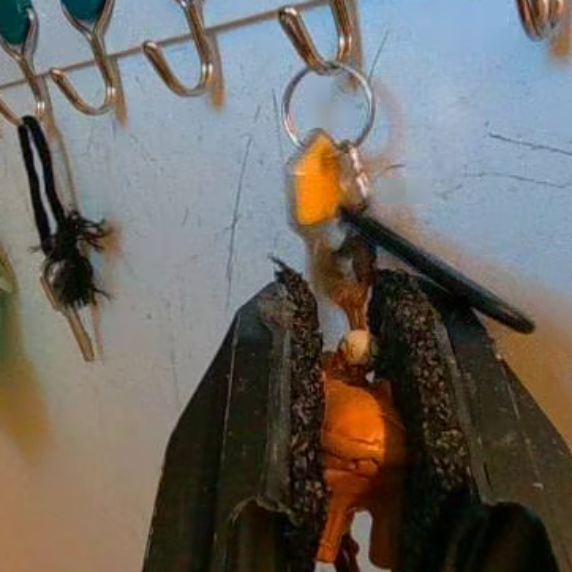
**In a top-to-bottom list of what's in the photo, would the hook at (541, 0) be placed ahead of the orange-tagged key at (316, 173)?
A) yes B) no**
A) yes

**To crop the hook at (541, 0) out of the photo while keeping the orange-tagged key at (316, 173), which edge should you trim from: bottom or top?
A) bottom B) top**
B) top

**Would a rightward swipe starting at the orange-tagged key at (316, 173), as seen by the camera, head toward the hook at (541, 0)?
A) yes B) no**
A) yes

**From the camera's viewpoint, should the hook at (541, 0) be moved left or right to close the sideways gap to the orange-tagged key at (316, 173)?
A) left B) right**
A) left

